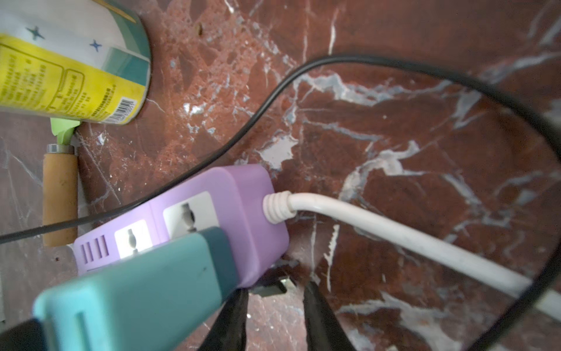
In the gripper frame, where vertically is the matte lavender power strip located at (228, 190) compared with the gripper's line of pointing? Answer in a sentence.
In the gripper's frame, the matte lavender power strip sits relative to its pointing line, up or down, at 4.7 cm up.
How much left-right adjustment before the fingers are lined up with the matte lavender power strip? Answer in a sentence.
For the fingers to line up with the matte lavender power strip, the hand should shift 1.9 cm left.
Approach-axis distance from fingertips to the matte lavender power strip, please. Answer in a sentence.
To be level with the matte lavender power strip, the gripper must still advance 0.7 cm.
